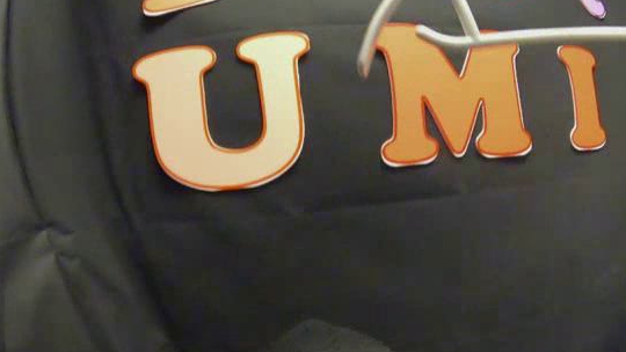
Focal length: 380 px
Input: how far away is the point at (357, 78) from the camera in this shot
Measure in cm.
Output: 68.3
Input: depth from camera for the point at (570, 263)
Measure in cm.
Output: 75.9
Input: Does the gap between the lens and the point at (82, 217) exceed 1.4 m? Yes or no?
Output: no
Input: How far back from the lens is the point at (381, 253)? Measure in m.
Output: 0.709
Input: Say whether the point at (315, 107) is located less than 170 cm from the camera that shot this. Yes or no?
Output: yes
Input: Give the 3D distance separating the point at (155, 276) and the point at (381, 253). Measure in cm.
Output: 47.0
